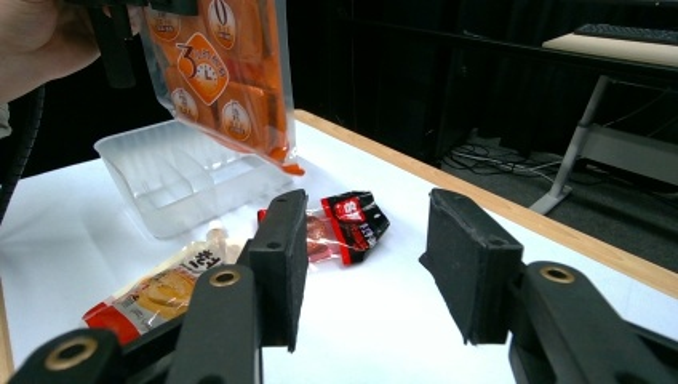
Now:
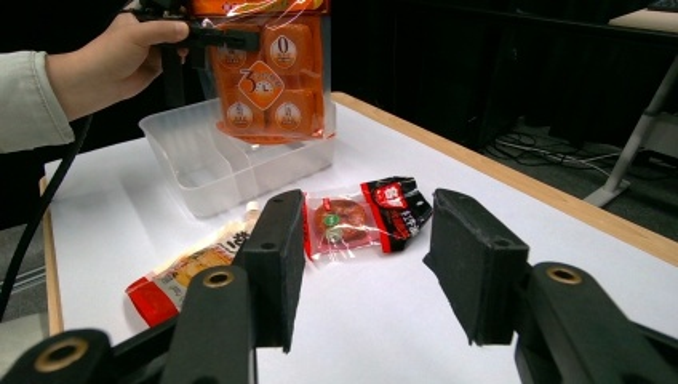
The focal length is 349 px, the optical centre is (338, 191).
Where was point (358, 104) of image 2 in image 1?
[318, 122]
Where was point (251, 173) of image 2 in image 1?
[213, 192]
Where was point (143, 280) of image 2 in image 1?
[101, 306]
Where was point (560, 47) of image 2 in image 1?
[505, 65]
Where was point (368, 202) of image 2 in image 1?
[328, 216]
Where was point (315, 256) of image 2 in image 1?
hidden
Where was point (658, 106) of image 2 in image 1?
[589, 118]
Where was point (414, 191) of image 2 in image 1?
[372, 204]
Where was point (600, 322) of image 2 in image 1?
on the gripper
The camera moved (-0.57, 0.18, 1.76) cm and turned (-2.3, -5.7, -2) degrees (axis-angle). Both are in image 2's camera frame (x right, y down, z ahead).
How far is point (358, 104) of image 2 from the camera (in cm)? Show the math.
Match in image 1: (318, 122)
Lens distortion: small
Without the rotation = (318, 122) rotated by (2.3, 5.7, 2) degrees = (355, 107)
Disparity in x = 355 - 358 = -3 px, too small to triangulate
Depth ≈ 74.2 cm
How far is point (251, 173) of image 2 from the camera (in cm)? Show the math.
Match in image 1: (213, 192)
Lens distortion: small
Without the rotation = (213, 192) rotated by (2.3, 5.7, 2) degrees = (251, 175)
Disparity in y = 175 - 173 = 2 px, too small to triangulate
Depth ≈ 42.5 cm
